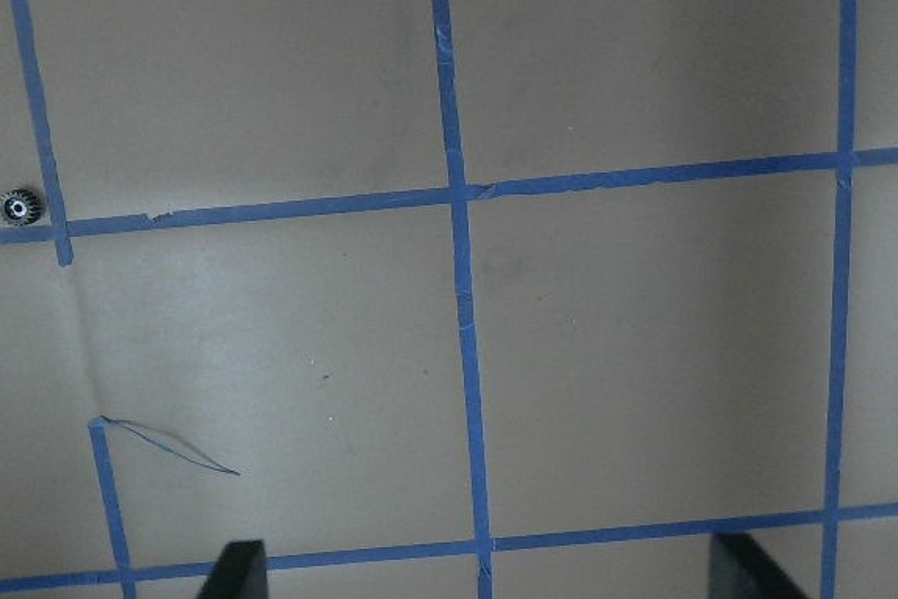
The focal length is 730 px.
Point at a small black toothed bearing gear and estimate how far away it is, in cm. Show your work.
Pixel: (21, 204)
Edge pixels: (0, 206), (41, 206)
Span in the image = 41 − 0 = 41 px
True span ≈ 2.4 cm
Depth = focal length × true span / span in the image = 730 × 2.4 / 41 = 42.7 cm
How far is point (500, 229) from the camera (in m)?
0.455
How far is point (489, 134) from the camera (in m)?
0.443
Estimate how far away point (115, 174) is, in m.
0.444
